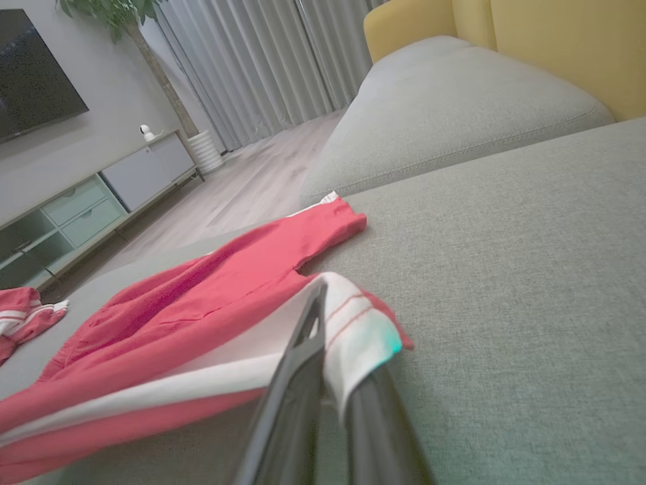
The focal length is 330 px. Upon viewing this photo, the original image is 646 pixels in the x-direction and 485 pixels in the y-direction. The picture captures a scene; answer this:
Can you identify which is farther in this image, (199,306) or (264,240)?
(264,240)

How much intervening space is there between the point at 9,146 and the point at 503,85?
2.74m

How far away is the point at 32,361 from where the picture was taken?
1.309 feet

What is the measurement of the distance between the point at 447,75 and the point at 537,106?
18.16 inches

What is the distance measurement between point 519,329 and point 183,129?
3.67 m

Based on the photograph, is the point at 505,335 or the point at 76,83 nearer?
the point at 505,335

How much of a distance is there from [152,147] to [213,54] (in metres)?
1.60

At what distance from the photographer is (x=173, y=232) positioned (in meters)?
2.14

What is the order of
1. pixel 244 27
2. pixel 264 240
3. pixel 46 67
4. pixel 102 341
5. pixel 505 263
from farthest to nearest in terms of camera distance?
pixel 244 27, pixel 46 67, pixel 264 240, pixel 102 341, pixel 505 263

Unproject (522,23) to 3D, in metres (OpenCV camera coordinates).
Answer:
(0.549, -0.601, 0.922)

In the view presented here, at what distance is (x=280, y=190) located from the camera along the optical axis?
6.444ft

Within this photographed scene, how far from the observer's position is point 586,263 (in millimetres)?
192

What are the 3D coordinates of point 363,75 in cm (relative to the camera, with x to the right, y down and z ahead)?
(41.2, -167.8, 345.4)

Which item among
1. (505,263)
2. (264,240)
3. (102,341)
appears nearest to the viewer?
(505,263)

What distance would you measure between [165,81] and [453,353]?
373.3 centimetres

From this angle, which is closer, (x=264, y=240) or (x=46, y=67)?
(x=264, y=240)

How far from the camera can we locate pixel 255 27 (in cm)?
345.9

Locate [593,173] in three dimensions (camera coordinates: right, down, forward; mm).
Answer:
(224, -57, 269)

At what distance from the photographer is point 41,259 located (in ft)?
6.23

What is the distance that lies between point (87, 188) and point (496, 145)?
240.0cm

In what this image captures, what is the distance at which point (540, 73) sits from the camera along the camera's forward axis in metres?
0.67

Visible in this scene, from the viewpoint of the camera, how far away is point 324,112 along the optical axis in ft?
12.26

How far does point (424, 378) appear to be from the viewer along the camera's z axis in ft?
0.56
